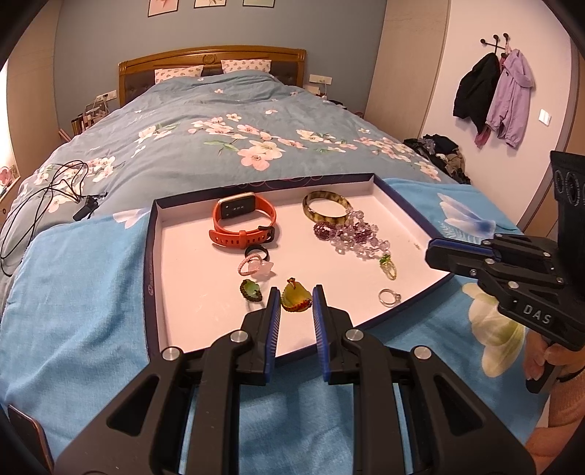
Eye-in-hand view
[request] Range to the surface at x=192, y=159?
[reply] 0.425 m from the camera.
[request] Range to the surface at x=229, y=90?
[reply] 1.323 m from the camera.
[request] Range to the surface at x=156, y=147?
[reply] 0.455 m from the camera.
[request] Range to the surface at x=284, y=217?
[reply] 0.255 m from the camera.
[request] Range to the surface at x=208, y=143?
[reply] 0.476 m from the camera.
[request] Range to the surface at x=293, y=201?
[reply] 0.277 m from the camera.
